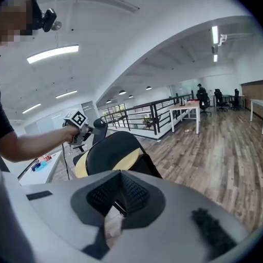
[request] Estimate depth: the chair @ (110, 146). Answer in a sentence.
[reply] The image puts the chair @ (110, 146) at a depth of 0.5 m.
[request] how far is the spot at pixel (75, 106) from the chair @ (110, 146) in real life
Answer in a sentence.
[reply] The distance from the chair @ (110, 146) to the spot at pixel (75, 106) is 5.5 m.
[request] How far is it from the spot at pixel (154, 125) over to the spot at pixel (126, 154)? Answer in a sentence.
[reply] The 3D distance between the spot at pixel (154, 125) and the spot at pixel (126, 154) comes to 1.7 m.
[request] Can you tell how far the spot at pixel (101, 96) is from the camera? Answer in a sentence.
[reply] Looking through the camera, the spot at pixel (101, 96) is about 4.1 m away.
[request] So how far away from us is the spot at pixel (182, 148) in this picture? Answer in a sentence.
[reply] Relative to the camera, the spot at pixel (182, 148) sits at a depth of 1.5 m.
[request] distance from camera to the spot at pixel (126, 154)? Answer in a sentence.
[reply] Looking through the camera, the spot at pixel (126, 154) is about 0.5 m away.
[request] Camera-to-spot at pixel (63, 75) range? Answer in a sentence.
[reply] The estimated depth of the spot at pixel (63, 75) from the camera is 2.5 m.
